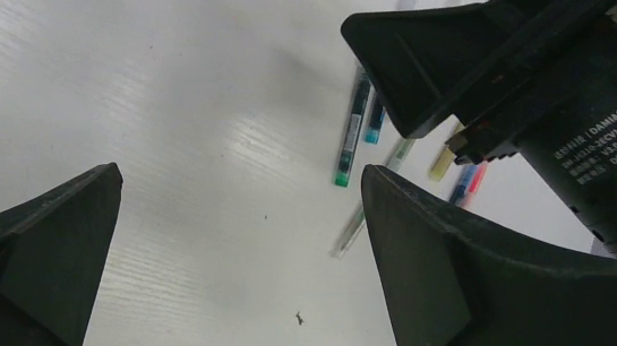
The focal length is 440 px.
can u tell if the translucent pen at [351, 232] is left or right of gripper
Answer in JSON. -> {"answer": "right"}
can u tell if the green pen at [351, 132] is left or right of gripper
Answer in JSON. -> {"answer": "right"}
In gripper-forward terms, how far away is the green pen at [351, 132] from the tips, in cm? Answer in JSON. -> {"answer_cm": 13.4}
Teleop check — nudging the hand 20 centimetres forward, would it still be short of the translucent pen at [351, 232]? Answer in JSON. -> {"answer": false}
